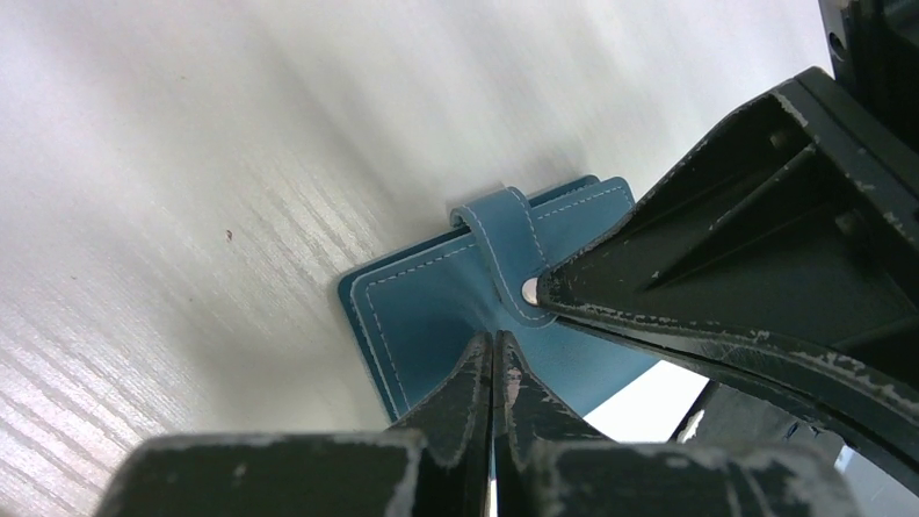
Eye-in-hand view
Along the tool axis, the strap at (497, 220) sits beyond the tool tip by 1.1 inches.
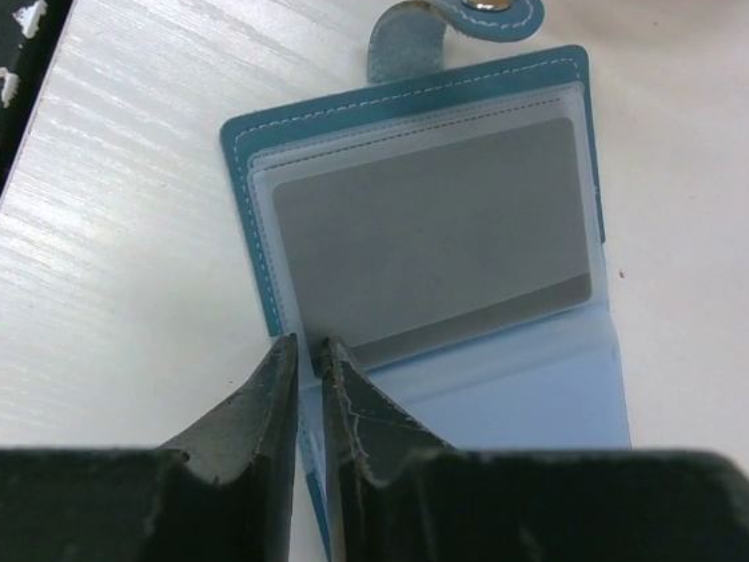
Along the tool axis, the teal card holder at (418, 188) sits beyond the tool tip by 1.4 inches.
